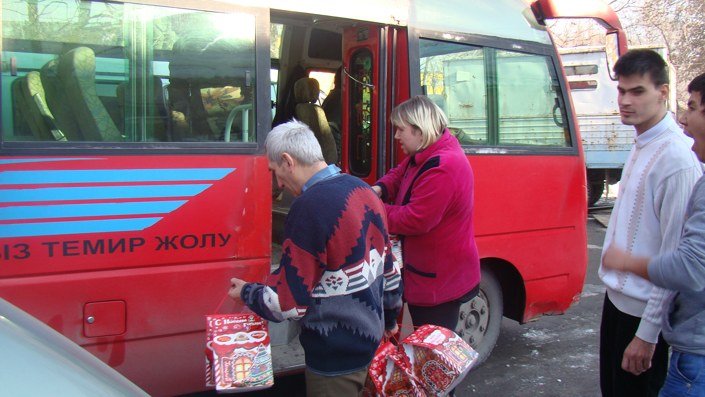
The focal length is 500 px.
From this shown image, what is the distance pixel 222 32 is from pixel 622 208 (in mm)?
2096

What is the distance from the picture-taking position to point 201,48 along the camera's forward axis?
2602 millimetres

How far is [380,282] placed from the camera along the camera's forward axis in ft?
6.59

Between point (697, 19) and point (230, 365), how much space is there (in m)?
24.9

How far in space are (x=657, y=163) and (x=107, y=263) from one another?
2.43 m

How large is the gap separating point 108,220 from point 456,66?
2.35 metres

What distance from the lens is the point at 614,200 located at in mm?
14164

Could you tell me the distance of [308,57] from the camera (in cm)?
512

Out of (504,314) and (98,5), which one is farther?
(504,314)

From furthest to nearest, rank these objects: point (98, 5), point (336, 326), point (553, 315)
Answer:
point (553, 315) → point (98, 5) → point (336, 326)

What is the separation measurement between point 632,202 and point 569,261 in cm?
193

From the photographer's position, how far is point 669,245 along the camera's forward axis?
1.87m

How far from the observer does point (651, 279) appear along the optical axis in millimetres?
1761

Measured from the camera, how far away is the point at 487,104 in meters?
3.51

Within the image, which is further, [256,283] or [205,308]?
[205,308]

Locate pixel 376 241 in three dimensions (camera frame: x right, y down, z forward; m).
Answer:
(0.09, 0.17, 1.95)

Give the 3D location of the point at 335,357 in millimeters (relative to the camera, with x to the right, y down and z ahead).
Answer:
(-65, 587, 1865)

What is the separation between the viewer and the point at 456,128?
3.42 meters

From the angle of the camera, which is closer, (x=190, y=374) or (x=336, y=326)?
(x=336, y=326)

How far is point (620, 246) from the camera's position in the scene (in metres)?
2.11

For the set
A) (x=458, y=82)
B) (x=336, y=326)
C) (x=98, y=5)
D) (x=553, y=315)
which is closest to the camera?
(x=336, y=326)

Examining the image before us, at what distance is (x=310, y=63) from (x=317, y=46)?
0.61 ft

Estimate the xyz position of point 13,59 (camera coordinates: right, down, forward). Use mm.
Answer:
(-1504, -617, 2234)
